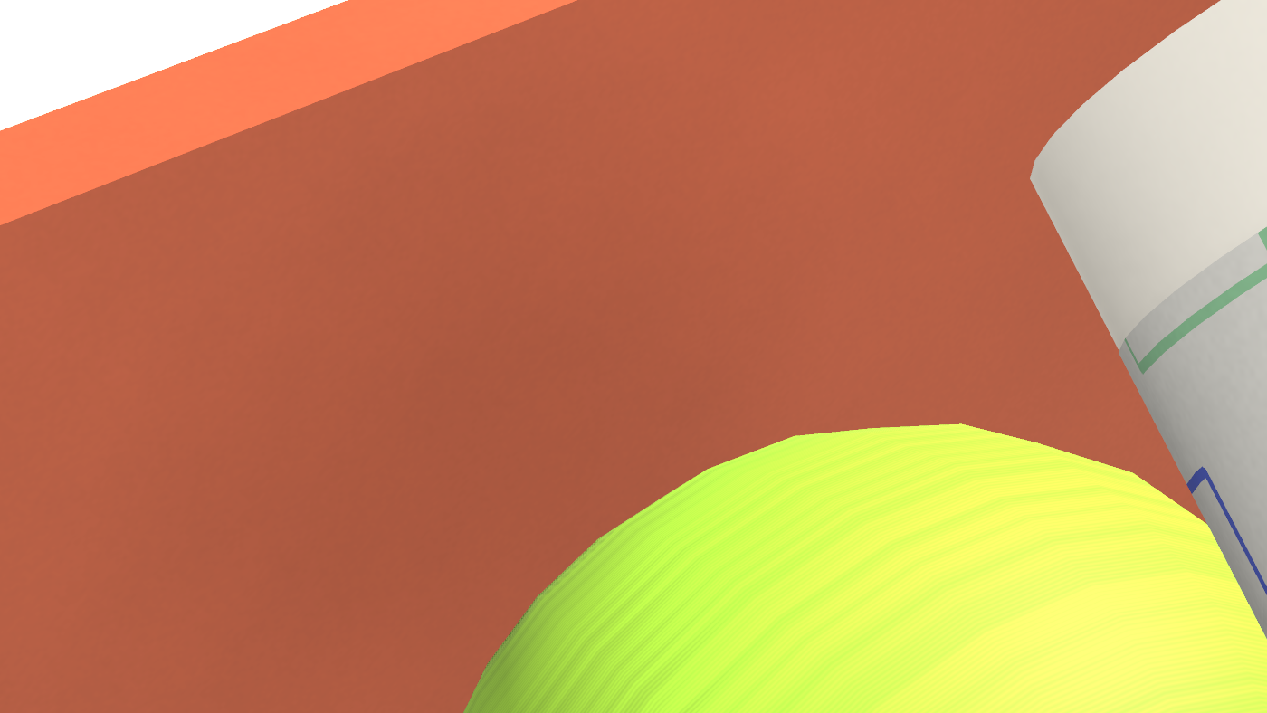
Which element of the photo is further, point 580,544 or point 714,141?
point 580,544

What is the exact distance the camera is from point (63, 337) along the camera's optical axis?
0.279 m

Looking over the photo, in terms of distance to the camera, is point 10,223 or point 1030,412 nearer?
point 10,223

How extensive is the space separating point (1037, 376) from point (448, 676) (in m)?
0.078

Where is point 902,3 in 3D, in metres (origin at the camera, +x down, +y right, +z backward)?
(-0.034, 0.026, -0.322)

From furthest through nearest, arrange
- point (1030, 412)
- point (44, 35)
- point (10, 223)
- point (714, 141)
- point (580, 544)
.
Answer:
point (44, 35) > point (1030, 412) > point (580, 544) > point (714, 141) > point (10, 223)

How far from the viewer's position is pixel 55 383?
282 millimetres

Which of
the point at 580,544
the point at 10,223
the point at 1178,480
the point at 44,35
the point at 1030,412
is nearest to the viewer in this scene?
the point at 10,223

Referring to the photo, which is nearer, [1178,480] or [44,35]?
[1178,480]

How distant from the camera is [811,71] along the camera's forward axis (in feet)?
1.047

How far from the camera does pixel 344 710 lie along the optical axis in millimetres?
330

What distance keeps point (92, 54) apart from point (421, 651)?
35.0 centimetres

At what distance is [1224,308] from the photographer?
23.6cm

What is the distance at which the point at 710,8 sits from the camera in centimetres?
30.6

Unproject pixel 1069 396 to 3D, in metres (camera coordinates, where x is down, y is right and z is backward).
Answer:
(0.005, 0.049, -0.379)

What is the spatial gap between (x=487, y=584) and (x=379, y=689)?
1.5cm

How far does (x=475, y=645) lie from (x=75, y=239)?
0.080 metres

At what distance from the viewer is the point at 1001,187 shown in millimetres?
348

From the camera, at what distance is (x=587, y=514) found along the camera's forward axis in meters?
0.336

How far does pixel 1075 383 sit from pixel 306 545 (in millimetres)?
104

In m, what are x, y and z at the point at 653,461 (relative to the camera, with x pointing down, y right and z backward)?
(0.011, 0.002, -0.338)

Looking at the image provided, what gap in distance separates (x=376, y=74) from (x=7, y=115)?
373 mm

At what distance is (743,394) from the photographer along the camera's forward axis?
34.1cm
